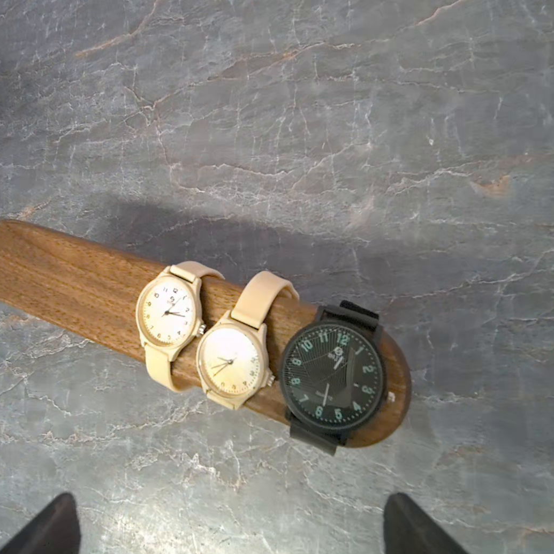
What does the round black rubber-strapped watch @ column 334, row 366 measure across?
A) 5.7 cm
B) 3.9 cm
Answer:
B
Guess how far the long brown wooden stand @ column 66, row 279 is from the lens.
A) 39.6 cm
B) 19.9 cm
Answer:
B
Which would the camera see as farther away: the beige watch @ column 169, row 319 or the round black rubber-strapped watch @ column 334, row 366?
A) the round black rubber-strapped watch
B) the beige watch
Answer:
B
